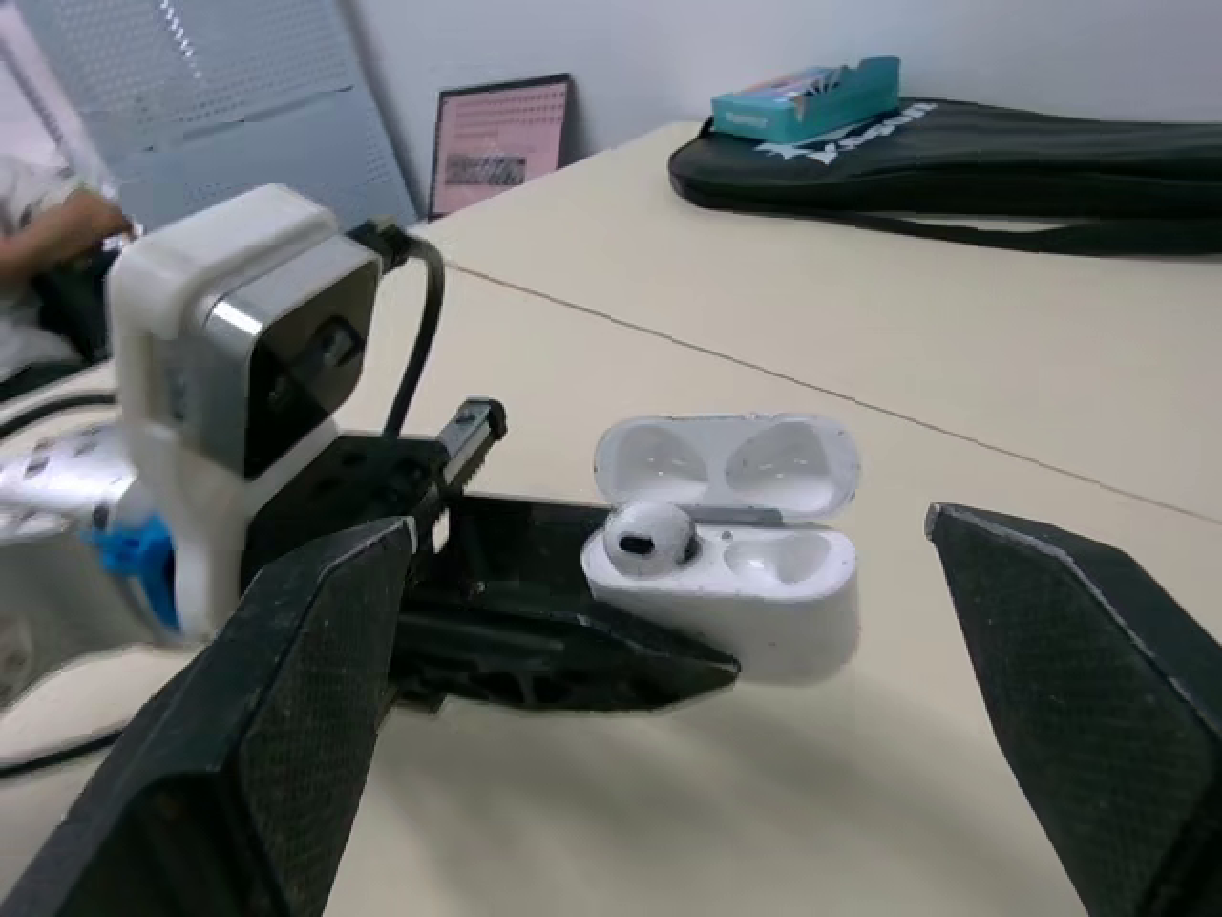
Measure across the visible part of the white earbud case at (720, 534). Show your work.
Physical span ≈ 4.2 cm
Edge pixels: (720, 647), (722, 416)
Apparent span = sqrt((722 - 720)^2 + (647 - 416)^2) = 231 px
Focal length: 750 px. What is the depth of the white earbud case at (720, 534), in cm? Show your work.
Distance = focal length * physical span / apparent span = 750 * 4.2 / 231 = 13.6 cm
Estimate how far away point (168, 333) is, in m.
0.130
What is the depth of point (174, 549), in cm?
17.8
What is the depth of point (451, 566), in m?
0.171
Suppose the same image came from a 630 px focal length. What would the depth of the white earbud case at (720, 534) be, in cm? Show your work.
Distance = focal length * physical span / apparent span = 630 * 4.2 / 231 = 11.5 cm
